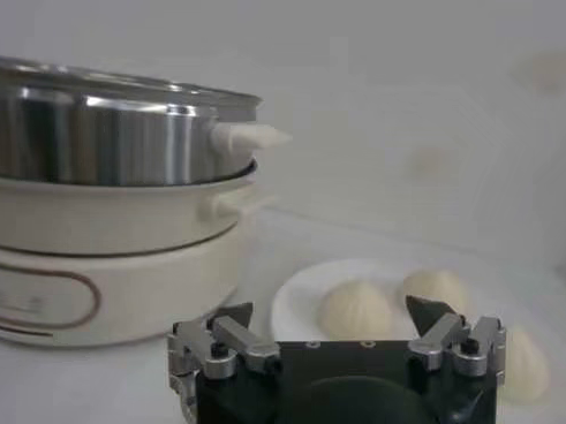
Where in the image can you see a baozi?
(357, 309)

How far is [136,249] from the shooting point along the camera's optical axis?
0.951 ft

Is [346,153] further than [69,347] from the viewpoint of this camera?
Yes

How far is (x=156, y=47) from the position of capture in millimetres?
751

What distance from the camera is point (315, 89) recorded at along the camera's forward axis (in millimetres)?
675

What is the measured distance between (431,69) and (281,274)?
0.409 metres

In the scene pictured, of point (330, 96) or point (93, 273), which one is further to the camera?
point (330, 96)

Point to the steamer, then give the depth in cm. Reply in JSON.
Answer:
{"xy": [92, 138], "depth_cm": 25.4}

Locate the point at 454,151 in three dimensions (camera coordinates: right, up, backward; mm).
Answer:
(289, 102, -616)

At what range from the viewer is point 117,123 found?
0.849 feet

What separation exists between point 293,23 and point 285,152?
22.4 centimetres

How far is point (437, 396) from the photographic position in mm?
128

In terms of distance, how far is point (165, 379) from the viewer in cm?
31.5

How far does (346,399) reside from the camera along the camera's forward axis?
0.124 metres

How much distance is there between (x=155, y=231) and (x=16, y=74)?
0.133 m

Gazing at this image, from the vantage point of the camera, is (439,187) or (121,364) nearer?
(121,364)

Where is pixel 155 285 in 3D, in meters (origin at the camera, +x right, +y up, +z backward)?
(-0.099, -0.057, -0.303)

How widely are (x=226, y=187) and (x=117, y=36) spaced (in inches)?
24.26

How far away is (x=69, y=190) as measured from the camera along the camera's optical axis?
0.257m
